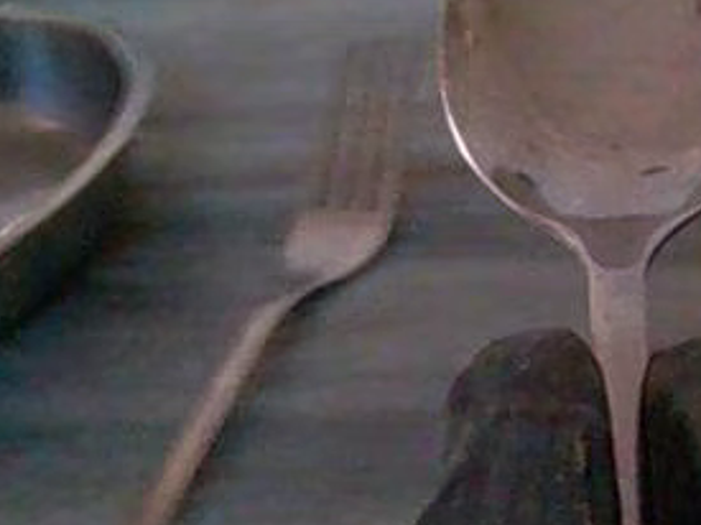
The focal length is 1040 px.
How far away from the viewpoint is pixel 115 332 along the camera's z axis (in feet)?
0.756

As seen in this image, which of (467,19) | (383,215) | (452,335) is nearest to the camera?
(467,19)

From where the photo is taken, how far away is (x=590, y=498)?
69 millimetres

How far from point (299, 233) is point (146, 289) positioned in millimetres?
36

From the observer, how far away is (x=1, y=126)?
291 mm

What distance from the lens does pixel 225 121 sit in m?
0.299

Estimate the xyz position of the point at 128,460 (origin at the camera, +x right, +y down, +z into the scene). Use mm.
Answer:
(-40, 37, 197)

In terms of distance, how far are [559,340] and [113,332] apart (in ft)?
0.492

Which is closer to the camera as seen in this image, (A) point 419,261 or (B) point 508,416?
(B) point 508,416

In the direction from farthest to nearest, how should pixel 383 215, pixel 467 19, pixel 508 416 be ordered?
pixel 383 215 → pixel 467 19 → pixel 508 416

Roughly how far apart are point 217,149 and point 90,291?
0.197 feet

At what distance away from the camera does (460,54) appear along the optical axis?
5.00 inches

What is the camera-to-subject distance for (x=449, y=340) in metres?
0.203

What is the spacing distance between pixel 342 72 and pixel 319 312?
0.365 feet

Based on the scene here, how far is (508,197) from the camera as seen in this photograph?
0.124m

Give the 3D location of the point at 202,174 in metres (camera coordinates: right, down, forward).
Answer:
(-0.037, -0.022, 0.276)

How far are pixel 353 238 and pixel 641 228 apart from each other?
0.409 feet

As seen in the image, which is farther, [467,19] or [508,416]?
[467,19]

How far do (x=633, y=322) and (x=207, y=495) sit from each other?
0.320 feet

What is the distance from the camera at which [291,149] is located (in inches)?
10.95

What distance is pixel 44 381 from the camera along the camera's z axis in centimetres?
22.2

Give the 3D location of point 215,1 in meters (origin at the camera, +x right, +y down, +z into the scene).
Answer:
(-0.046, -0.092, 0.380)
